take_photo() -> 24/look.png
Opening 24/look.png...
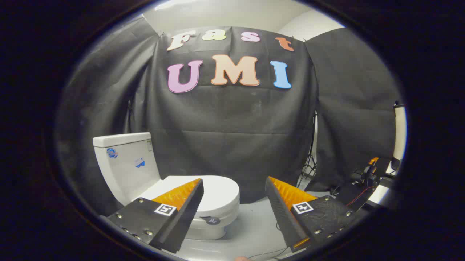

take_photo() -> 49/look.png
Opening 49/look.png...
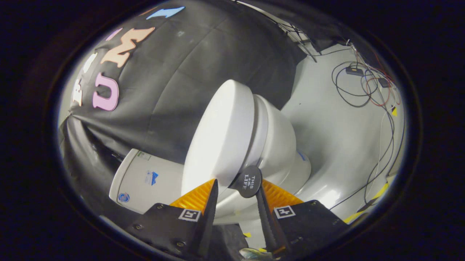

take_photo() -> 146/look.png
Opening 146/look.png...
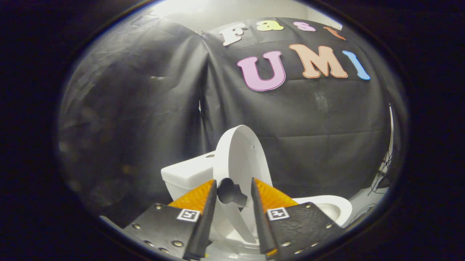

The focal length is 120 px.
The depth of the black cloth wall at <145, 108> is 0.450 m.
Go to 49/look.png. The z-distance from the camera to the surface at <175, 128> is 0.687 m.
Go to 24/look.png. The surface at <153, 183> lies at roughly 0.472 m from the camera.
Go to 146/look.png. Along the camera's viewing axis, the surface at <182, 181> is 0.200 m out.
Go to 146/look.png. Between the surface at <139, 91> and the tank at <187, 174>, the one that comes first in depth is the tank at <187, 174>.
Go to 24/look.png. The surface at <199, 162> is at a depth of 0.835 m.
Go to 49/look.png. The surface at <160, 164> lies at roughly 0.439 m from the camera.
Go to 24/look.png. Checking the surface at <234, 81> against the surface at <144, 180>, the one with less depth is the surface at <144, 180>.
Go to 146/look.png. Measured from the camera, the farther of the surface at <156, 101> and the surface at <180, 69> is the surface at <180, 69>.
